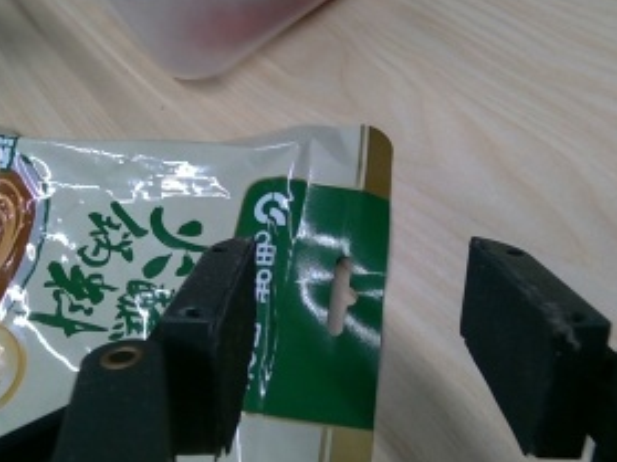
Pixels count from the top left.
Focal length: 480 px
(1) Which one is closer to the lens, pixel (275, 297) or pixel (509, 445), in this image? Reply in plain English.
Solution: That's pixel (509, 445).
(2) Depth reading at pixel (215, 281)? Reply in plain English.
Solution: I'd say 81mm.
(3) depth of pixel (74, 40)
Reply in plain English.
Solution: 235mm from the camera.
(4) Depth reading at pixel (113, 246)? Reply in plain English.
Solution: About 157mm.
